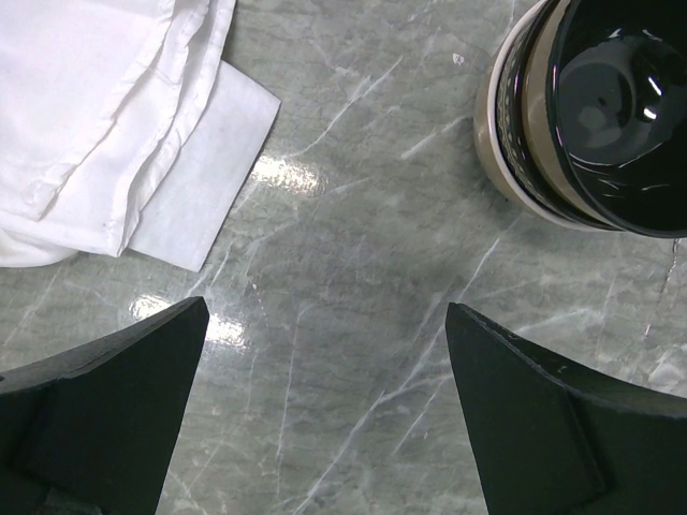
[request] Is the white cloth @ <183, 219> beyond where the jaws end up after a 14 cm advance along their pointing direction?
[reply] nope
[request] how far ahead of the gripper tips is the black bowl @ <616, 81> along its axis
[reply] about 10.2 cm
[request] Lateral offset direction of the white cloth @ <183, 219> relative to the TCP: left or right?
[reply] left
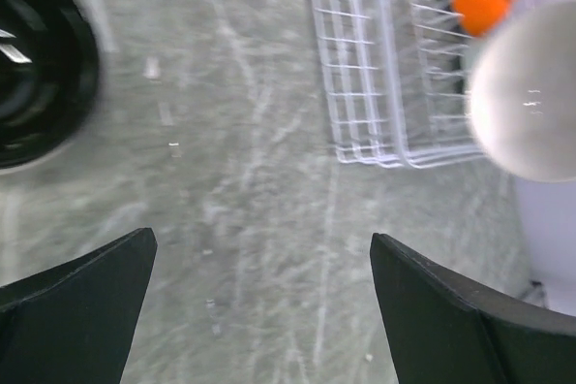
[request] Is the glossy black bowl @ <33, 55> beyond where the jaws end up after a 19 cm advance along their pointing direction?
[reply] nope
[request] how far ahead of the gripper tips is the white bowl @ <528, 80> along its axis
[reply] about 16.4 cm
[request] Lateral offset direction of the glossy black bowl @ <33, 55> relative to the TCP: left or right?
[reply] left
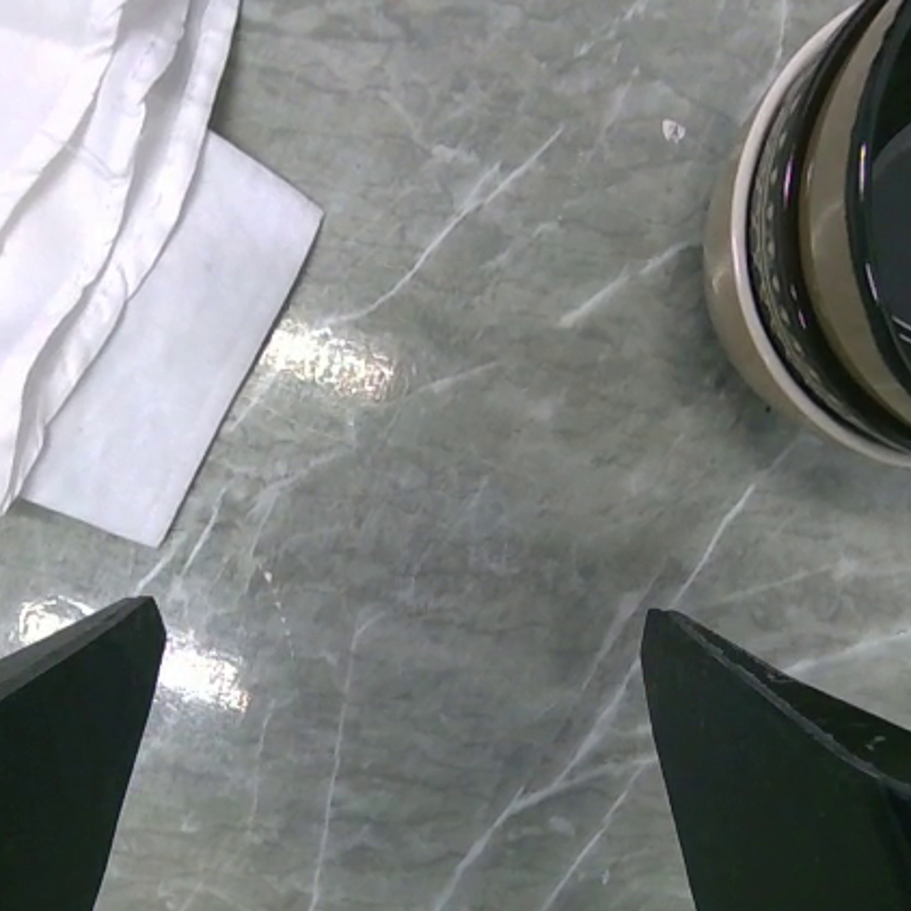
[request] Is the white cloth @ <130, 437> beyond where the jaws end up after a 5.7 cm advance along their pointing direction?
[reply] yep
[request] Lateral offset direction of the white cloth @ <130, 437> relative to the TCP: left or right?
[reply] left
